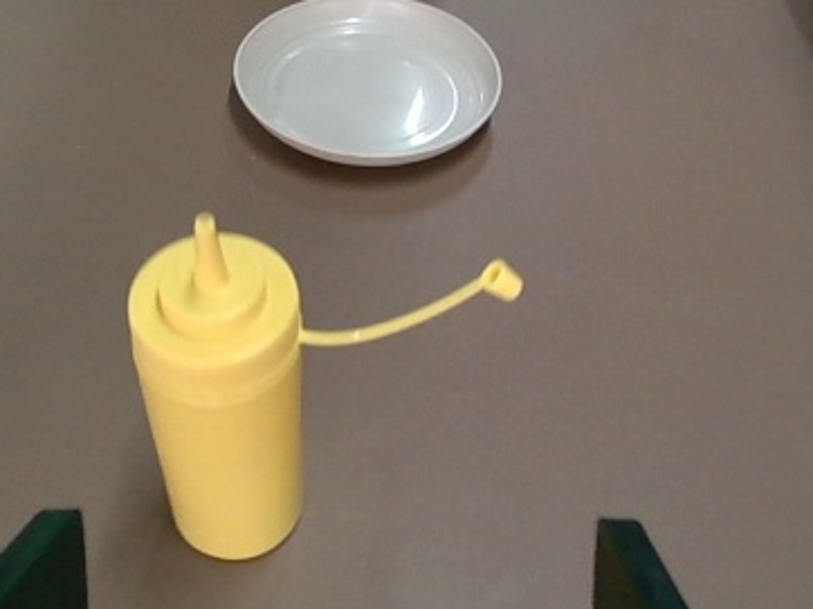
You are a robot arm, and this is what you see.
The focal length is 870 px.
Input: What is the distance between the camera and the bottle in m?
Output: 0.305 m
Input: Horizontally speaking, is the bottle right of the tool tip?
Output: No
